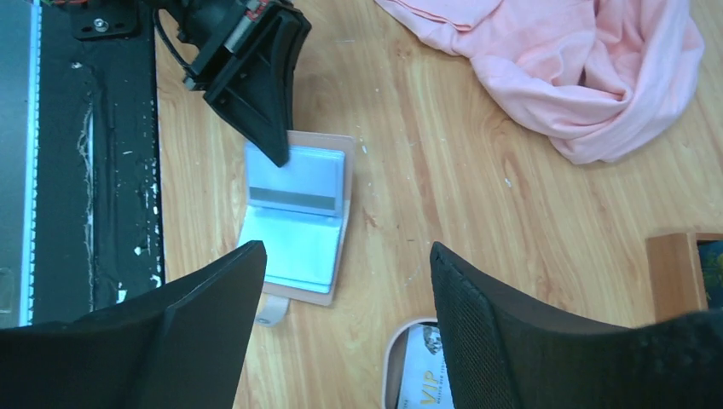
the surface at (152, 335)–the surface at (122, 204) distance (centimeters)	36
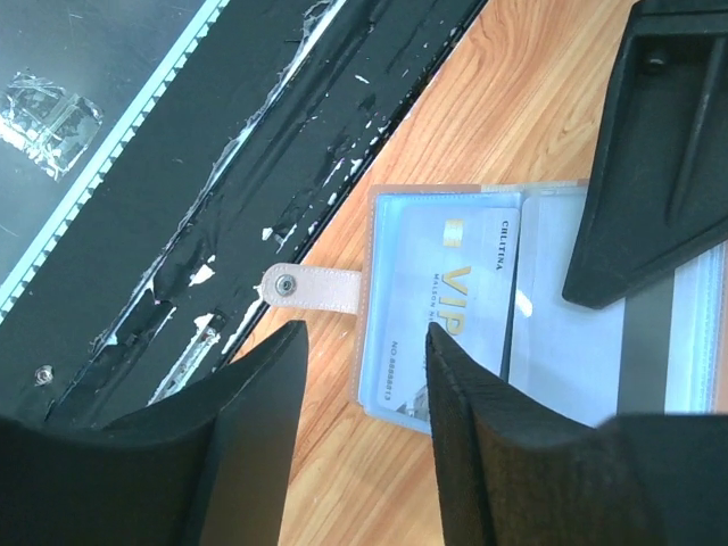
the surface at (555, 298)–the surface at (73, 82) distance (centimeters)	29
